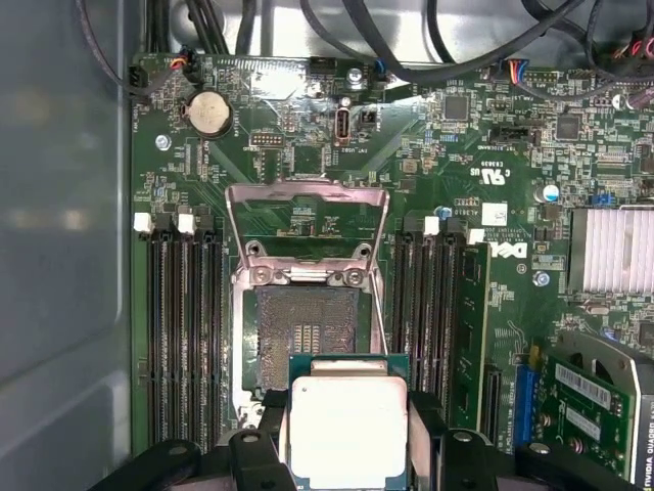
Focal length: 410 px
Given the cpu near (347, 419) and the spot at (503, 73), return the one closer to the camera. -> the cpu near (347, 419)
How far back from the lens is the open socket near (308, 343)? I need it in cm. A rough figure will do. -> ~21 cm
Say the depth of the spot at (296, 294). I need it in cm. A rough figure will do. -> ~21 cm
